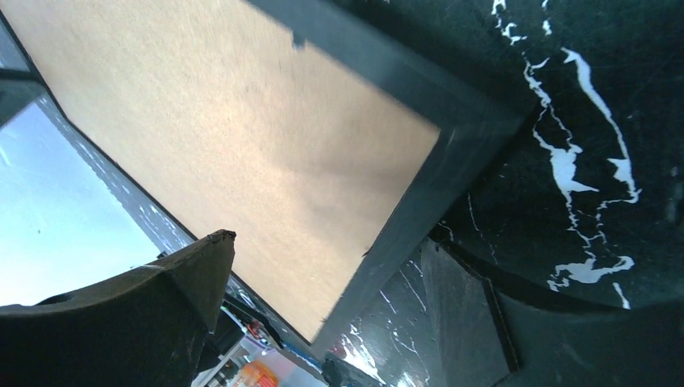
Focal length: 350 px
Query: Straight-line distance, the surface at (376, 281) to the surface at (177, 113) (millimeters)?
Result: Taking depth into account, the surface at (376, 281) and the surface at (177, 113) are 167 mm apart.
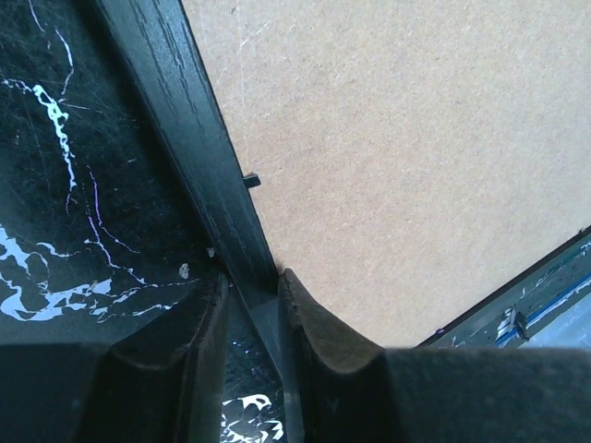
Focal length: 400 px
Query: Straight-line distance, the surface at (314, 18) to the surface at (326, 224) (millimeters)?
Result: Taking depth into account, the surface at (314, 18) and the surface at (326, 224) are 75 mm apart.
